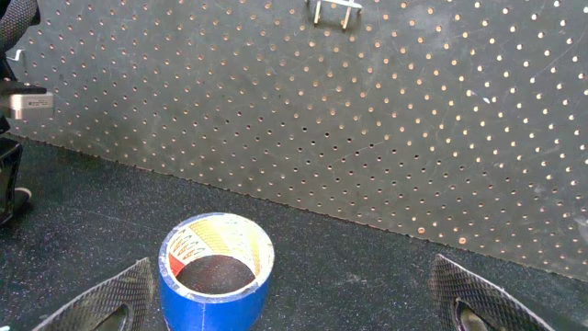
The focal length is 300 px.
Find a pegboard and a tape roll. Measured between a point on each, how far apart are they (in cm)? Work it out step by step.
Pegboard: pixel (399, 123), depth ≈ 31.8 cm
Tape roll: pixel (217, 233), depth ≈ 27.4 cm
Difference across the image ≈ 21.0 cm
Depth difference = 31.8 - 27.4 = 4.4 cm
Total distance = sqrt(difference across the image^2 + depth difference^2) = sqrt(21.0^2 + 4.4^2) = 21.5 cm
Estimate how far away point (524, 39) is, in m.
0.268
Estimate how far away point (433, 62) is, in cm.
28.9
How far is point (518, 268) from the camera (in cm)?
35.5
